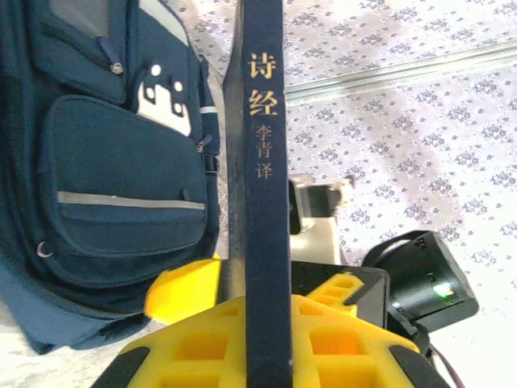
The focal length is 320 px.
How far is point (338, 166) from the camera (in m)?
0.831
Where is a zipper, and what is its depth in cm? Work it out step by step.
Location: (498, 56)
Edges: (400, 65), (403, 84)
Size in the image = √((403 - 400)² + (84 - 65)²) = 19 px
Real size ≈ 4.8 cm
Distance from the camera = focal length × real size / size in the image = 320 × 4.8 / 19 = 80.8 cm
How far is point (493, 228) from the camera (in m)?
0.696
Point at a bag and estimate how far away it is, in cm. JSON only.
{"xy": [110, 129], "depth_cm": 32.6}
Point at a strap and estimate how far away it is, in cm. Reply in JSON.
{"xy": [374, 256], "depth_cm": 27.3}
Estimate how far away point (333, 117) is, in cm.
86.0
